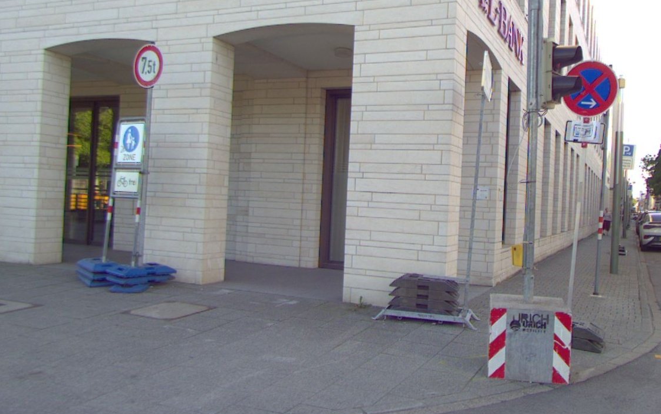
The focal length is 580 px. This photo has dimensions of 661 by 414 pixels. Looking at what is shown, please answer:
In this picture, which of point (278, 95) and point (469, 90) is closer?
point (469, 90)

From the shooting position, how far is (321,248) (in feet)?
38.6

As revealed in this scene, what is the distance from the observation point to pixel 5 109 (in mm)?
11002

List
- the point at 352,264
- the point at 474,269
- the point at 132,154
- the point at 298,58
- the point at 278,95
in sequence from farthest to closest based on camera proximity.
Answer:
the point at 278,95, the point at 298,58, the point at 474,269, the point at 132,154, the point at 352,264

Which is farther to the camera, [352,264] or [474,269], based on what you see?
[474,269]

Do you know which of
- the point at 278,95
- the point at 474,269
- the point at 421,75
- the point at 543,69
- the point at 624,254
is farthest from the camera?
the point at 624,254

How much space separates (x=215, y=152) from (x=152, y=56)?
1640mm

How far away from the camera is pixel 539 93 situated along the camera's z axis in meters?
5.19

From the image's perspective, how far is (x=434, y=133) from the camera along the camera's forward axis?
732 centimetres

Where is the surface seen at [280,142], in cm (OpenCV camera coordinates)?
(-98, -125, 1175)

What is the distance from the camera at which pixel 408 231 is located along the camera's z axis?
748 cm

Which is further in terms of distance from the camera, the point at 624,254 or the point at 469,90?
the point at 624,254

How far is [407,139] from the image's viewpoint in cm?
748

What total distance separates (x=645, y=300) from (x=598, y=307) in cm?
209

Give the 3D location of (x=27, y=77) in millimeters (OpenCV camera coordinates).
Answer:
(-5256, -2177, 10711)

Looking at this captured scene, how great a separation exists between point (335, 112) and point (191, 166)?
3.88 meters

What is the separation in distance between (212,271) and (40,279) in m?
2.47

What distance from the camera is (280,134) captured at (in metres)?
11.8

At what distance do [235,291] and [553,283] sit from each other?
558 centimetres

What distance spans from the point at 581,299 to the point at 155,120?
715cm

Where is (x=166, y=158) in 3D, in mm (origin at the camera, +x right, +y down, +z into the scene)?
(-2523, -727, 9341)

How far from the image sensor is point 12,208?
10.9 metres

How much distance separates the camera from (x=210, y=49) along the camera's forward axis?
9.05m
